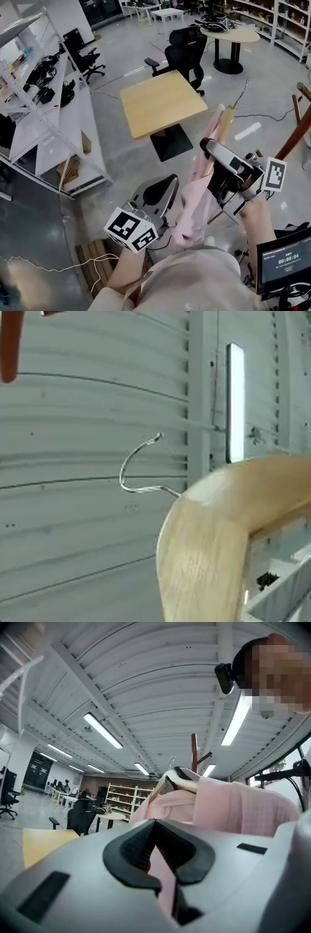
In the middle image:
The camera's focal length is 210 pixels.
Point column 73, row 387 is at a depth of 1.6 m.
Point column 160, row 617 has a depth from the camera of 1.8 m.
Relative to the camera, point column 59, row 366 sits at a depth of 1.5 m.
Point column 259, row 348 lies at roughly 2.9 m from the camera.
For point column 22, row 543 versus point column 297, row 374, closer to the camera is point column 22, row 543.
